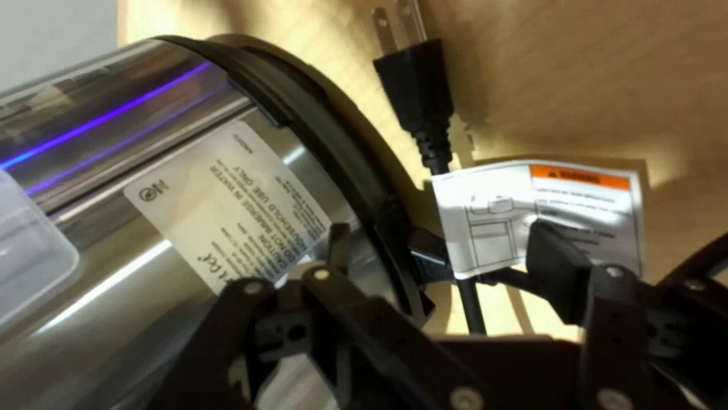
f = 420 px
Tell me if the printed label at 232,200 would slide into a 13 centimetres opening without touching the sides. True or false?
True
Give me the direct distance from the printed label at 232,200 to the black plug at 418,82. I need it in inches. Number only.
3.3
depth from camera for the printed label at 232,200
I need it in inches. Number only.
6.3
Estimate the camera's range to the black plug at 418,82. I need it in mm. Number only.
159
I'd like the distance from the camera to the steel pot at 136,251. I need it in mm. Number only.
139
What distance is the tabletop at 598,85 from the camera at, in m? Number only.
0.137
